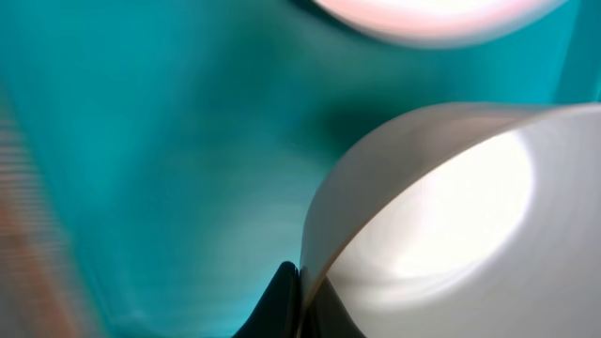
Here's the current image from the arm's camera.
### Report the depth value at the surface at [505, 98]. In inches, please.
6.7 inches

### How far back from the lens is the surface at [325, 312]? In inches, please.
2.5 inches

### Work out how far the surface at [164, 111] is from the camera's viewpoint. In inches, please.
6.4 inches

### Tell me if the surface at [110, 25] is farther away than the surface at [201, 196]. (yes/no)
No

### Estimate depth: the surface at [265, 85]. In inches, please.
6.3 inches

